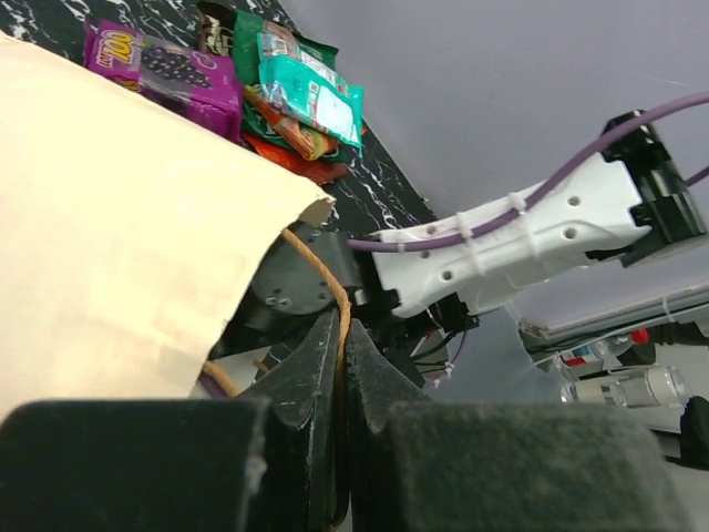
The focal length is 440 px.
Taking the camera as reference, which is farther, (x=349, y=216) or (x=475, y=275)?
(x=349, y=216)

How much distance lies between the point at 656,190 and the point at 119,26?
0.53 meters

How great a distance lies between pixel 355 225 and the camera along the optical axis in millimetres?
675

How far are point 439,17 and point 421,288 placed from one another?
1.895 ft

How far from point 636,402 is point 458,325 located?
1.570 ft

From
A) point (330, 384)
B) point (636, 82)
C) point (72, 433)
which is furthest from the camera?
point (636, 82)

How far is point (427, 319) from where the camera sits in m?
0.62

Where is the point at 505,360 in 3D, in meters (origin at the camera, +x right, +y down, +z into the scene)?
(0.291, 0.168, 0.792)

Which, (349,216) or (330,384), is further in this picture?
(349,216)

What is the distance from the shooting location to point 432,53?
723mm

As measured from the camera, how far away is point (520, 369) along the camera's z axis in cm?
81.2

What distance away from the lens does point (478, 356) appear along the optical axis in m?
0.75

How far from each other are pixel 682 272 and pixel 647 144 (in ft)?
1.83

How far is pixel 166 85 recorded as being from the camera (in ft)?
1.45

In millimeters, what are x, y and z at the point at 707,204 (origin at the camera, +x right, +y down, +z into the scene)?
(531, -95, 631)

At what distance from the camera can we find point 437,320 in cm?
59.8

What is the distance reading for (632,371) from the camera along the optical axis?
801 mm
